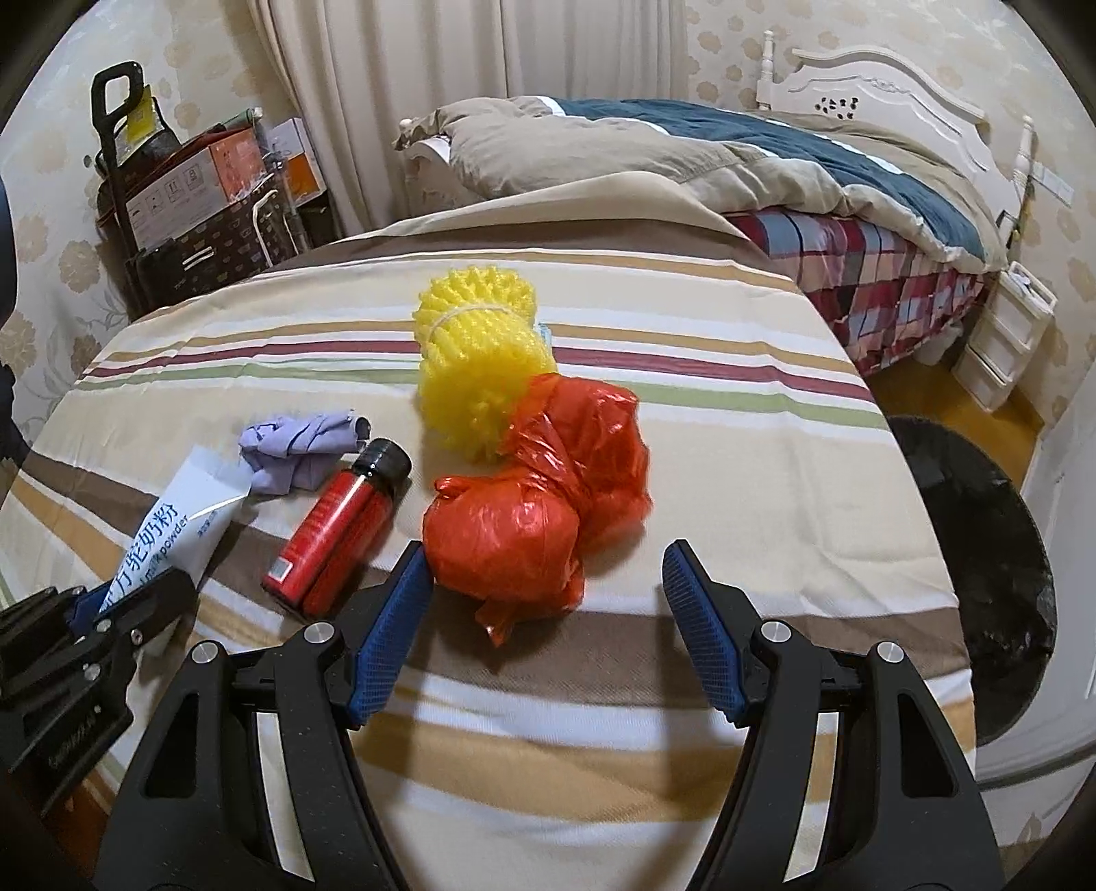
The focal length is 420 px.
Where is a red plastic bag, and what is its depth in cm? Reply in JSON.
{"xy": [504, 539], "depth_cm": 10.0}
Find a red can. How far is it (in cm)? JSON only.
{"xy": [309, 574], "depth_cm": 10.8}
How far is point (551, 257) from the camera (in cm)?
27.2
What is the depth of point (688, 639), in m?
0.09
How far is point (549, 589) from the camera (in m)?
0.10
